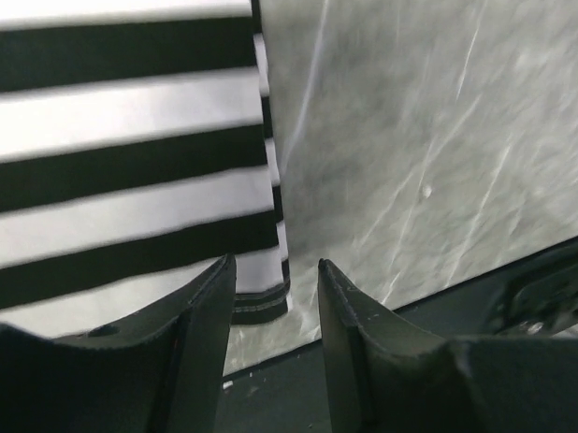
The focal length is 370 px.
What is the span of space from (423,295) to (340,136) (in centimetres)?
12.3

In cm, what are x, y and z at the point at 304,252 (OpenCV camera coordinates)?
(0.8, 1.8, 18.1)

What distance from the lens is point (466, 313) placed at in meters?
0.249

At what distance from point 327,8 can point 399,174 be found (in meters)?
0.083

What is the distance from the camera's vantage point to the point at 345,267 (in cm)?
19.5

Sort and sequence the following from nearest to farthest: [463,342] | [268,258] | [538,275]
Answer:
1. [463,342]
2. [268,258]
3. [538,275]

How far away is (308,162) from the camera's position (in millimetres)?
161

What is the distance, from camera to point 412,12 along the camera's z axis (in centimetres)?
15.0

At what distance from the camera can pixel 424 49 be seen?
15.9cm

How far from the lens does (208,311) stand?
101 millimetres

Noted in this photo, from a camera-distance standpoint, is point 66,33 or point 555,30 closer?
point 66,33

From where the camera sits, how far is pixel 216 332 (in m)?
0.111

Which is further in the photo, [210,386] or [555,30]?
[555,30]

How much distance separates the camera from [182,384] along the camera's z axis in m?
0.079

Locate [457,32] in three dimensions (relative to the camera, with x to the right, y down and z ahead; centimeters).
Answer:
(7.5, -8.2, 16.1)

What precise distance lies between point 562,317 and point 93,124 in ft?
1.107

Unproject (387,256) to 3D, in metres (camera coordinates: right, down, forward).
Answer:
(0.055, 0.022, 0.202)

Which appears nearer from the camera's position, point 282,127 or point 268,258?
point 282,127

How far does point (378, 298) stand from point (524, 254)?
116 mm

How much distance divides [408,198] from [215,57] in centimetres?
11.6

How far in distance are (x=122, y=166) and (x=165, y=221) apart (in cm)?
2.7

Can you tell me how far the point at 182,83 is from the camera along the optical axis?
131mm

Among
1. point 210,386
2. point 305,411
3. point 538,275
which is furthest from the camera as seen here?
point 538,275
